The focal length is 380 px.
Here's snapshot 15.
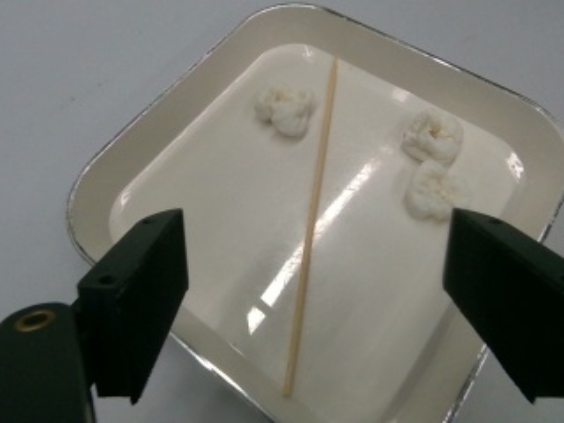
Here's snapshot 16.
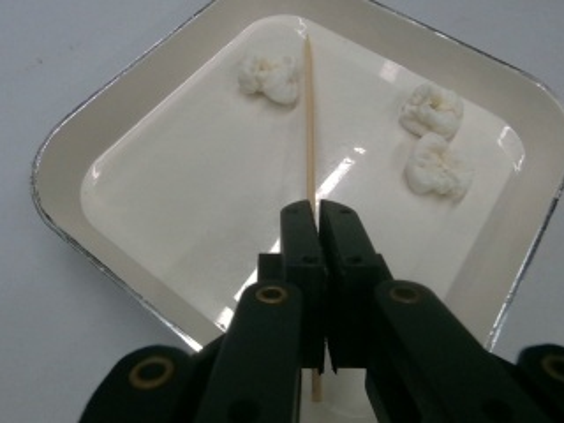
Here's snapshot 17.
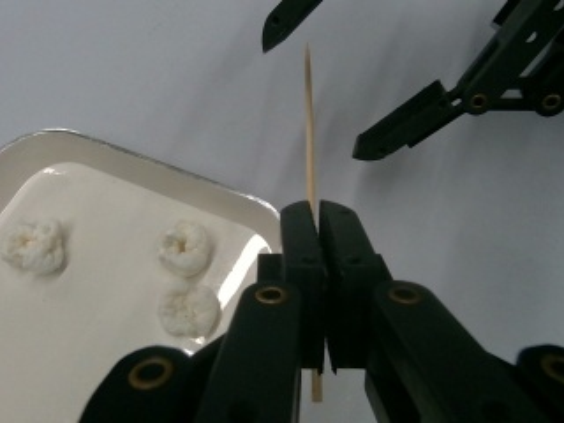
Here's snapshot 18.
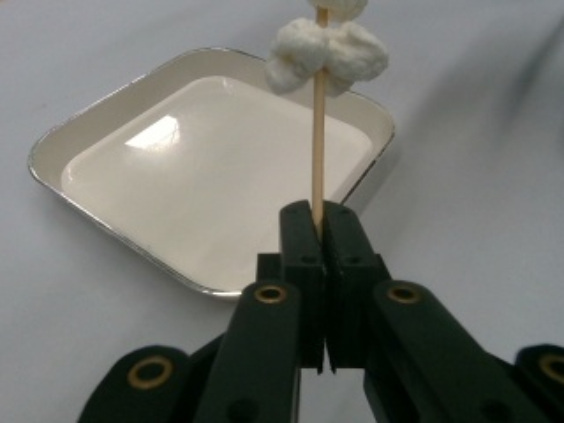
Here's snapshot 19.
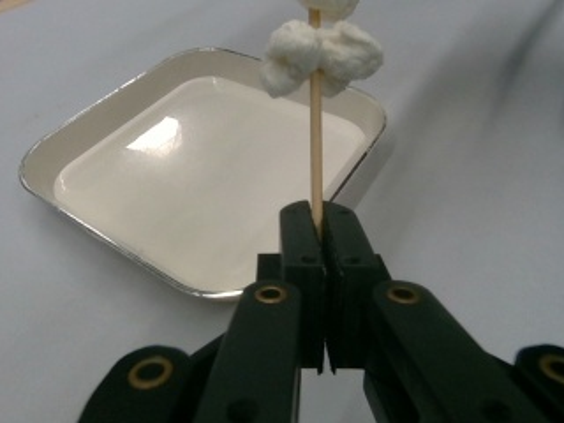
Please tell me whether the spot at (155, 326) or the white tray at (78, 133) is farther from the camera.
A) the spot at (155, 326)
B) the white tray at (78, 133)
B
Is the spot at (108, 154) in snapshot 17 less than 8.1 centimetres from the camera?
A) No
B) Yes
A
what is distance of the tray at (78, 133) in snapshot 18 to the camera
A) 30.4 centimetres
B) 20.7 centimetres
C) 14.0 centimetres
B
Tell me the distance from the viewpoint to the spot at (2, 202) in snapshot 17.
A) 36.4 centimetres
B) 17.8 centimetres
B
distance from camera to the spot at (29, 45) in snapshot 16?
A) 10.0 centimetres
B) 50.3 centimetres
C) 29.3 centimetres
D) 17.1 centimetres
D
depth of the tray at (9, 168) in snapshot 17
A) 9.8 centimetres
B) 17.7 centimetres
B
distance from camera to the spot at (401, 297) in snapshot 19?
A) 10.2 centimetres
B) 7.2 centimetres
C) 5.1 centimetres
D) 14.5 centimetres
B
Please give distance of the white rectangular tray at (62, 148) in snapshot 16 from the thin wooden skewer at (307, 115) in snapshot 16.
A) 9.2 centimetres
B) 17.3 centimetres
A
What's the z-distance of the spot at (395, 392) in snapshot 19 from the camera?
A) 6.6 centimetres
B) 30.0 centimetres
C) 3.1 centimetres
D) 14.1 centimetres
A
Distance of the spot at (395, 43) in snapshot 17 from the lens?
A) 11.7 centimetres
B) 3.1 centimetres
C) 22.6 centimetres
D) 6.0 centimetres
C
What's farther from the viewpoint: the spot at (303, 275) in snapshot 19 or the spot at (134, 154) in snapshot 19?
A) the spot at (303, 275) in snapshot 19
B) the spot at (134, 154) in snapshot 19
B
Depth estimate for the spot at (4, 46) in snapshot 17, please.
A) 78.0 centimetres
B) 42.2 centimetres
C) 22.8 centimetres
C
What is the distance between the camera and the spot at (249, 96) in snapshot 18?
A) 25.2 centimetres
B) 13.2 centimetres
A
